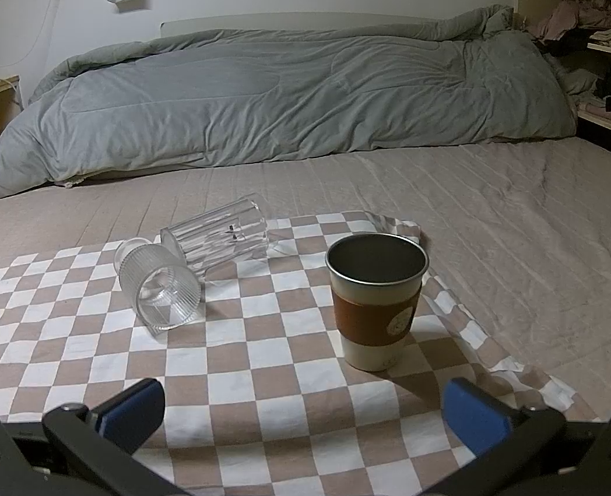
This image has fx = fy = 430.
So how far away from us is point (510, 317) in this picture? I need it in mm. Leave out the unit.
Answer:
535
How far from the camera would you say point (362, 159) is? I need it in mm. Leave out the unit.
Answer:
1123
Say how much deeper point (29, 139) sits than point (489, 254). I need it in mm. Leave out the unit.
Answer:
313
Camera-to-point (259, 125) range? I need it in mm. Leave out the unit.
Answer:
1130
